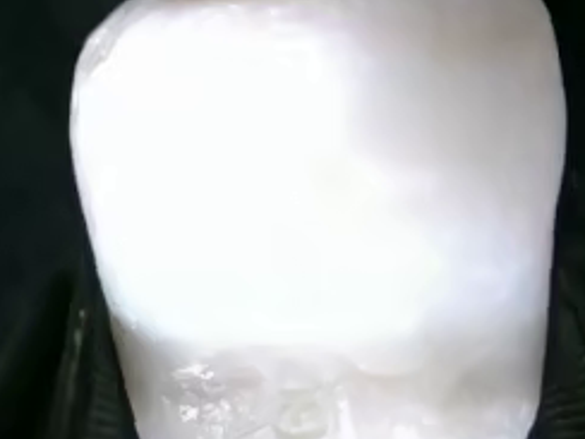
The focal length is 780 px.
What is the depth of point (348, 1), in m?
0.089
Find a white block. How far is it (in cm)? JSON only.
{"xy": [315, 125], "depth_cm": 9.3}
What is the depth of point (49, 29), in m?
0.100
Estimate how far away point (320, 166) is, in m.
0.096
